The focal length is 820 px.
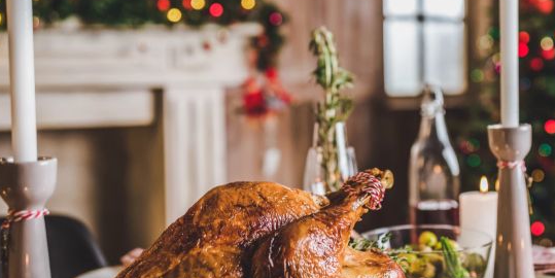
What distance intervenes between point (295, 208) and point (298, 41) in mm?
3078

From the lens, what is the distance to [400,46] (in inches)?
173

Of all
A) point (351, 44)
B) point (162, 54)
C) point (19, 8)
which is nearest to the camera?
point (19, 8)

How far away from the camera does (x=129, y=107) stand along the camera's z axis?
3476mm

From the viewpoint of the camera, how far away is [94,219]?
3.79 metres

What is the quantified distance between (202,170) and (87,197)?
585 mm

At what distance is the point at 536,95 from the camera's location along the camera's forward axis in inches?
133

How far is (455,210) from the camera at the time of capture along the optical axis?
1.52m

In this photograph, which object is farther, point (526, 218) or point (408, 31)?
point (408, 31)

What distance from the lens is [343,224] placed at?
972 millimetres

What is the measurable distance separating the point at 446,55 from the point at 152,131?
1.80 meters

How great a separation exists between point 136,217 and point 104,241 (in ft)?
0.58

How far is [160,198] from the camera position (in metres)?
3.61

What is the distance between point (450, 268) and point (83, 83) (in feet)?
7.93

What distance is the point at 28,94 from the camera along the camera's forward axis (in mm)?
845

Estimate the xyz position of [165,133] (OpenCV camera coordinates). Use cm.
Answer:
(-47, -2, 351)

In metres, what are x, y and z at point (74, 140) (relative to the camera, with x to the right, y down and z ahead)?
(-0.89, 0.01, 3.71)

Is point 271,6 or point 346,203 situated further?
point 271,6

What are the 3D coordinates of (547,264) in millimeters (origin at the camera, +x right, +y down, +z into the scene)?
(429, 199, 1273)

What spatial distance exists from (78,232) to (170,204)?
1.58m

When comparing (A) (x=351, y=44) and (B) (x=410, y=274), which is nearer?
(B) (x=410, y=274)

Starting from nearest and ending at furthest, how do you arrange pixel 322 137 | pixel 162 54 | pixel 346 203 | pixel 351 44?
pixel 346 203 < pixel 322 137 < pixel 162 54 < pixel 351 44

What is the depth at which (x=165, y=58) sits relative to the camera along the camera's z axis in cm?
345
